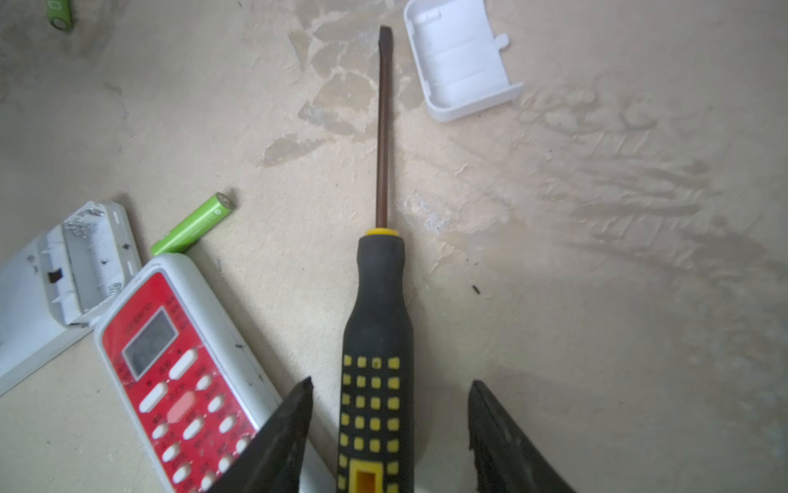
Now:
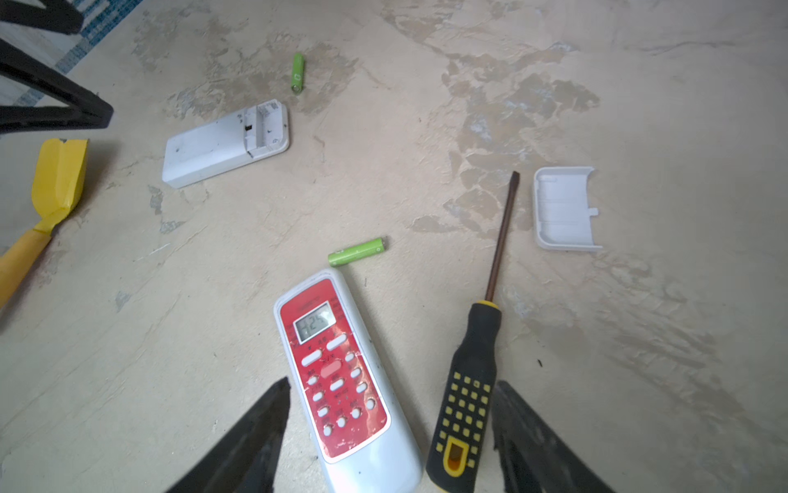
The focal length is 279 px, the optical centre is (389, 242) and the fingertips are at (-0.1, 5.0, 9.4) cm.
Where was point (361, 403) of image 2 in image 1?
[231, 447]
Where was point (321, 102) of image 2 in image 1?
[104, 32]
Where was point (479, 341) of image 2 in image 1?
[373, 294]
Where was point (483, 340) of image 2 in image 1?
[379, 290]
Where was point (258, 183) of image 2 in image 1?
[48, 181]
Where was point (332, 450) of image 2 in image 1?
out of view
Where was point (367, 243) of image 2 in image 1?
[201, 207]
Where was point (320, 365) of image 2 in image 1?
[168, 404]
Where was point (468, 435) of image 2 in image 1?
[378, 449]
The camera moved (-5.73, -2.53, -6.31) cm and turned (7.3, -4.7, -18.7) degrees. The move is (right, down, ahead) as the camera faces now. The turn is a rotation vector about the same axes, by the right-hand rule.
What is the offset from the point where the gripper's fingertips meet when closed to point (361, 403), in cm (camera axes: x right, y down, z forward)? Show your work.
Match in image 1: (231, 447)
Lens distortion: small
Corrected for the turn = (231, 447) rotated by (-7.3, 4.7, 18.7) degrees = (183, 430)
Disparity in x = 183 - 361 = -178 px
Pixels from centre = 183 - 389 = -206 px
Depth = (focal length · move right - pixels from centre · move ahead) / disparity = (279 · (-5.73) - (-206) · (-6.31)) / (-178) = (-1598.67 - 1299.86) / (-178) = -2898.53 / (-178) = 16.3 cm
Right of the camera ≈ -1.7 cm
Down from the camera ≈ 8.8 cm
From the fingertips = (right, down, depth) - fingertips = (-1.7, 8.8, 16.3) - (-0.1, 5.0, 9.4) = (-1.6, 3.8, 6.9) cm
Would the fingertips close on that exact spot? no
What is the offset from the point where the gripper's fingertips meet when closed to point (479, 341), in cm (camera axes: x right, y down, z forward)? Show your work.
Match in image 1: (373, 294)
Lens distortion: small
Corrected for the turn = (373, 294) rotated by (-7.3, 4.7, 18.7) degrees = (373, 327)
Disparity in x = 373 - 479 = -106 px
Pixels from centre = 373 - 389 = -16 px
Depth = (focal length · move right - pixels from centre · move ahead) / disparity = (279 · (-5.73) - (-16) · (-6.31)) / (-106) = (-1598.67 - 100.96) / (-106) = -1699.63 / (-106) = 16.0 cm
Right of the camera ≈ 5.2 cm
Down from the camera ≈ 5.3 cm
From the fingertips = (right, down, depth) - fingertips = (5.2, 5.3, 16.0) - (-0.1, 5.0, 9.4) = (5.3, 0.3, 6.6) cm
Would the fingertips close on that exact spot? no
